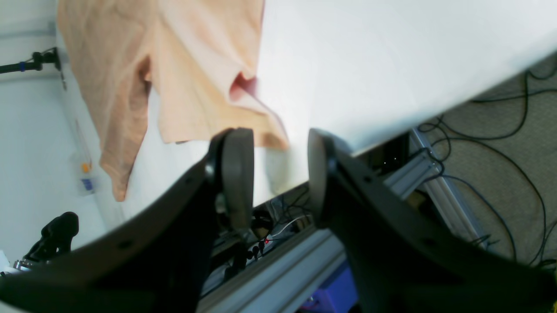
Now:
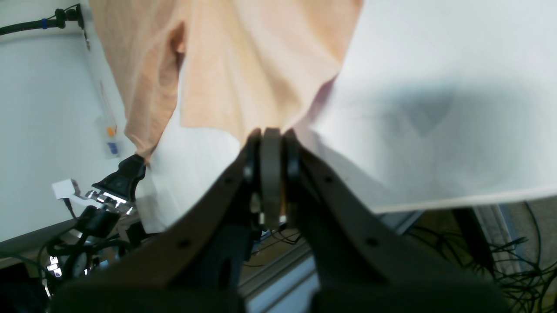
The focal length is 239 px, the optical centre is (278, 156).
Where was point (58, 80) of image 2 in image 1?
[33, 120]
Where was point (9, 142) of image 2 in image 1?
out of view
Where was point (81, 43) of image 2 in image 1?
[57, 84]
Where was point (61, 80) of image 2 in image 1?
[36, 120]
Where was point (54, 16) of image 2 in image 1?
[31, 59]
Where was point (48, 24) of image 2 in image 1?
[26, 67]
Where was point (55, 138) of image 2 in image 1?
[27, 178]
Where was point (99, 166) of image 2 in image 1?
[73, 204]
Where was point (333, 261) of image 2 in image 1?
on the gripper
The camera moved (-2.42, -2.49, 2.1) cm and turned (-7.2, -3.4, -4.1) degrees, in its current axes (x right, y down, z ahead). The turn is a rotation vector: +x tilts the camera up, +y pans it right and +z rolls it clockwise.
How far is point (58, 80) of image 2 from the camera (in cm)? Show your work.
In image 1: (33, 120)
Lens distortion: small
With the camera's turn undone = (33, 120) rotated by (7.2, 3.4, 4.1) degrees = (58, 75)
Parallax in y = 75 - 80 = -5 px, too small to triangulate
Depth by eye ≈ 87.0 cm
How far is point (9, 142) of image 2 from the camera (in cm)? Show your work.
In image 1: out of view, so can't triangulate
Depth by eye ≈ 78.1 cm
